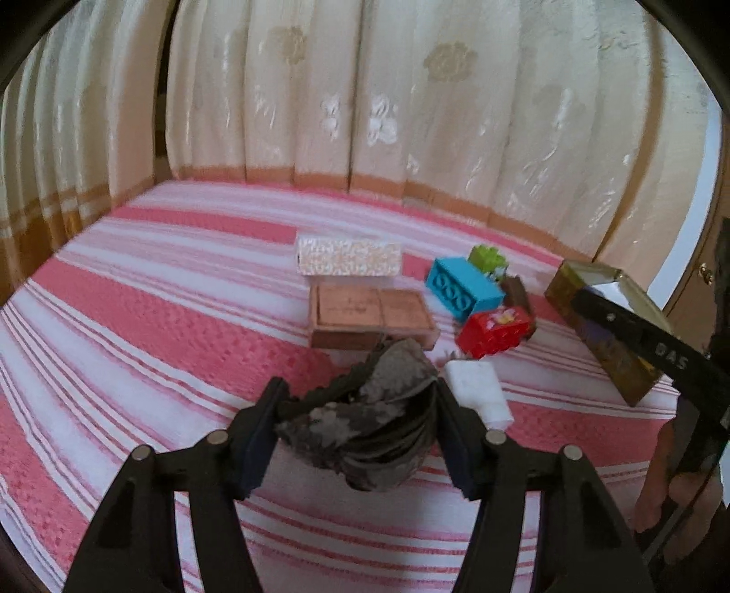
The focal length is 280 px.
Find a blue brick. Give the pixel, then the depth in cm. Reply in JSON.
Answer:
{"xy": [461, 288], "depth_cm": 22.3}

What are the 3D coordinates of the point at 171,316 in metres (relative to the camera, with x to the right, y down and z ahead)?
(-0.143, 0.003, 0.181)

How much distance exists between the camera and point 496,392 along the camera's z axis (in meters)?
0.15

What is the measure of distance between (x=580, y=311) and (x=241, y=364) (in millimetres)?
227

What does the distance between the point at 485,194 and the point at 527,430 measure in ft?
1.25

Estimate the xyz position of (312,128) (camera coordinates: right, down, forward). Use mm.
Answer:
(-69, -286, 365)

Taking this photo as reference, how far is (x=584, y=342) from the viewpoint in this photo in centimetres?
23.8

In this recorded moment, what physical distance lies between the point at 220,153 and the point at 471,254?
1.481 feet

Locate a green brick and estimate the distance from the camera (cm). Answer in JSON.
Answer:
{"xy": [488, 258], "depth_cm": 25.4}

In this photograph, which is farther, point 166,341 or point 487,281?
point 487,281

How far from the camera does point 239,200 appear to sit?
367mm

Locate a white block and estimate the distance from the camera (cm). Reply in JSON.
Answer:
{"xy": [479, 390], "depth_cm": 15.1}

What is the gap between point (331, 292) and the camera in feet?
0.52

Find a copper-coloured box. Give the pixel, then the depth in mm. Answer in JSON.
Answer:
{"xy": [370, 315], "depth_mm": 153}

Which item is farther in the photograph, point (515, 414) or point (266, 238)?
point (266, 238)

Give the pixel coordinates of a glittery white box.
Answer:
(349, 258)

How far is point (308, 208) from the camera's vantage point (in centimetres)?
36.7

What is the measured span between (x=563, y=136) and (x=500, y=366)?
403 mm

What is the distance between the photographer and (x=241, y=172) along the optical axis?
43.0 centimetres

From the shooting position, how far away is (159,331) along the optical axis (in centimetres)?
16.8

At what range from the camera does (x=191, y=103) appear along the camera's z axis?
33.0cm

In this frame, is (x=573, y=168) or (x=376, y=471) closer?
(x=376, y=471)

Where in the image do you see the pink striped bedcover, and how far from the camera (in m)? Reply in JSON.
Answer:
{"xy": [137, 319], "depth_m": 0.171}
